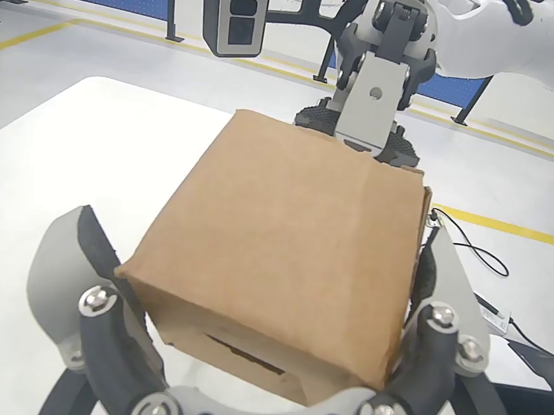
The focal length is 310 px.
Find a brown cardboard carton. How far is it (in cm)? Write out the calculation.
Pixel: (274, 268)
Endpoints: (161, 210), (406, 305)
Size in the image = sqrt((406 - 161)^2 + (305 - 210)^2) = 263 px
Actual size: about 7.8 cm
Depth = focal length * actual size / size in the image = 310 * 7.8 / 263 = 9.2 cm
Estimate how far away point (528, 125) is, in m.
3.000
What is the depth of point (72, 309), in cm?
7.9
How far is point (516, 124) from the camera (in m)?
3.008
